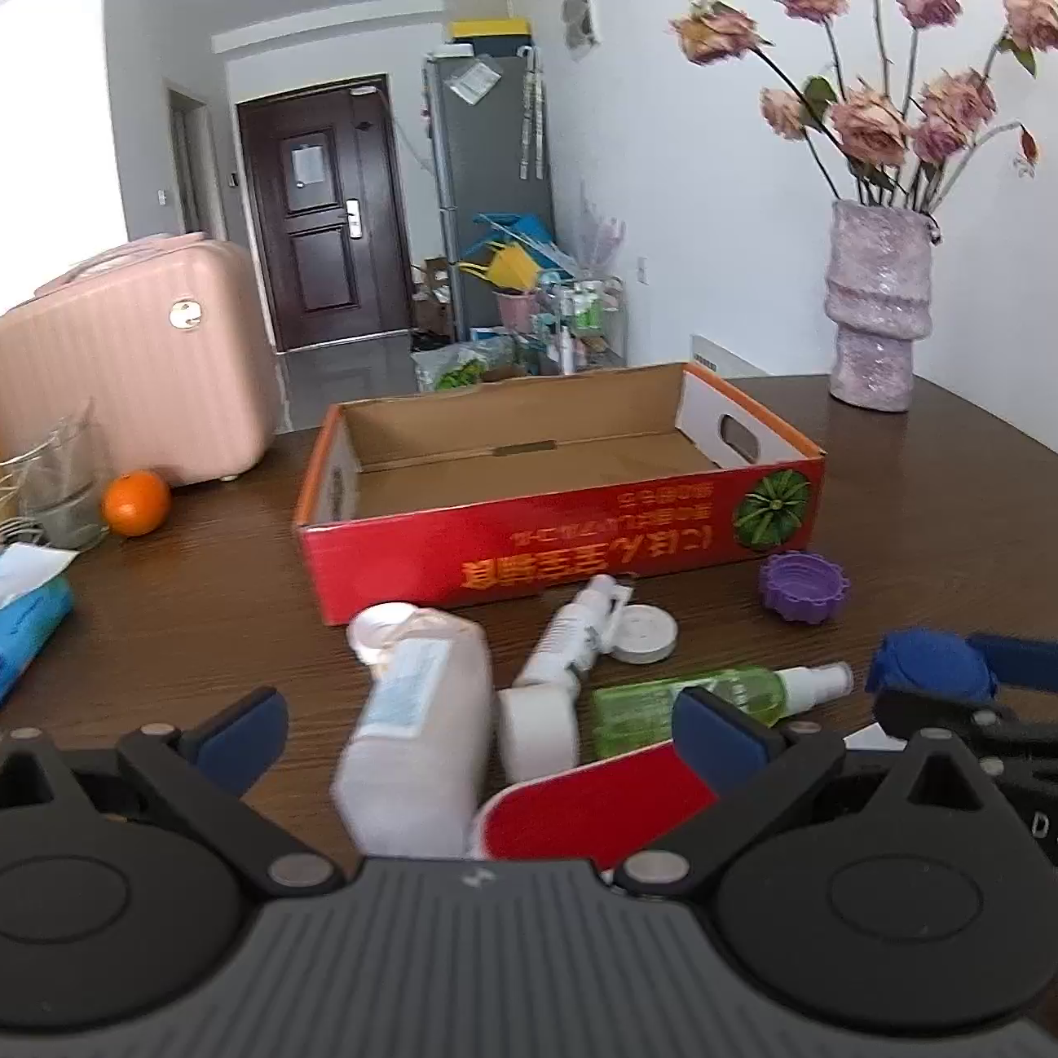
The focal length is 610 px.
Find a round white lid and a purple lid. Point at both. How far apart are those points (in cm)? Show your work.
Round white lid: at (641, 634), depth ≈ 31.7 cm
Purple lid: at (804, 588), depth ≈ 31.6 cm
Offset in the image plane ≈ 10.3 cm
Depth offset = 31.7 − 31.6 = 0.1 cm
Total distance = √(offset in the image plane² + depth offset²) = √(10.3² + 0.1²) = 10.3 cm
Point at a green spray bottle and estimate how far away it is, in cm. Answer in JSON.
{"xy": [645, 716], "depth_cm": 24.4}
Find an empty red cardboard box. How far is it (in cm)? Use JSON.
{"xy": [568, 563], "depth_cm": 35.7}
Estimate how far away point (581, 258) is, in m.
2.430
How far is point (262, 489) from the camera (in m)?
0.549
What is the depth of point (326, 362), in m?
4.170
